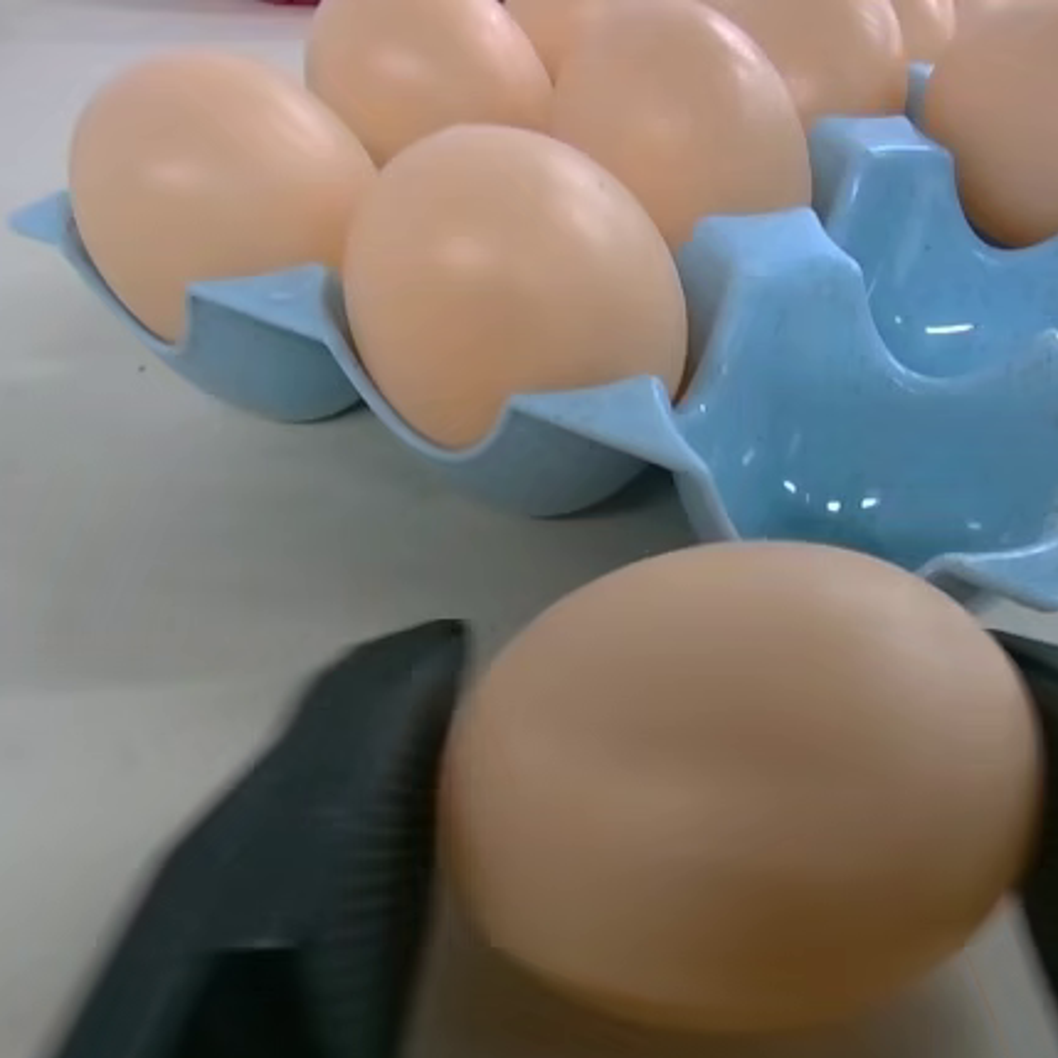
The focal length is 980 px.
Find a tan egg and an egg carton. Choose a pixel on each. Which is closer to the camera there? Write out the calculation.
Tan egg: at (743, 778), depth ≈ 7.0 cm
Egg carton: at (908, 393), depth ≈ 11.7 cm
Depths: 7.0 < 11.7
Closer to the camera: tan egg
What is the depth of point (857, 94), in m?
0.16
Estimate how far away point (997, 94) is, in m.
0.15
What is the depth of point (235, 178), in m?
0.11
